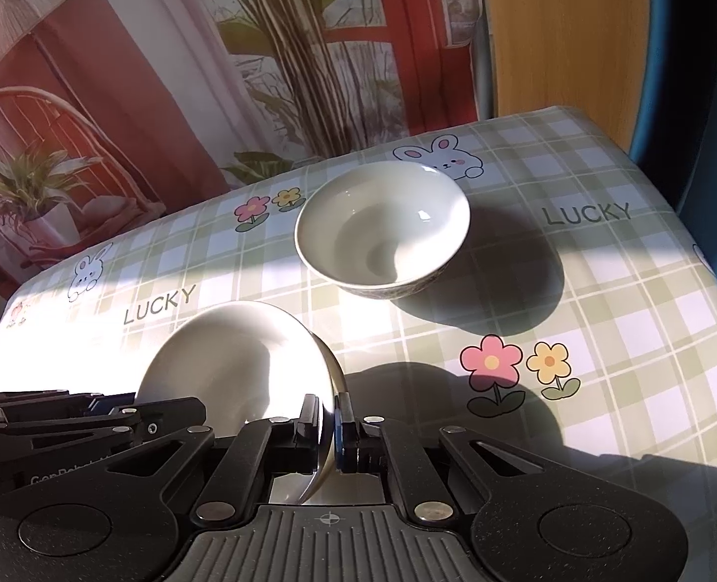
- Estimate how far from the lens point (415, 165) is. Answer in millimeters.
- 266 mm.
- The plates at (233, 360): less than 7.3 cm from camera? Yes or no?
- No.
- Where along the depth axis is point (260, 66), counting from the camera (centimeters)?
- 39.2 cm.
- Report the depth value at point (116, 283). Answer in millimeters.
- 379 mm.
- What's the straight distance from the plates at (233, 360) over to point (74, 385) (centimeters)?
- 27.7 cm.
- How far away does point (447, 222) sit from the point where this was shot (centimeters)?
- 25.2 cm.
